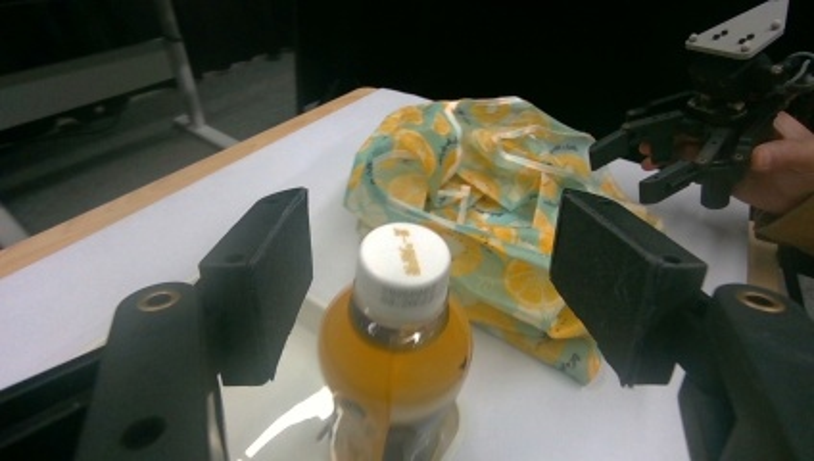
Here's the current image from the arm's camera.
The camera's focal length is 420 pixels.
Any idea how far the bottle at (394, 331) is from the bag at (436, 160)? Answer in centimeters. Number only. Answer: 23.2
What's the grasp width for the white cap? Answer in centimeters. Number only. Answer: 2.8
Could you estimate how far the bag is from the camera? Answer in centimeters. Number only. Answer: 34.6
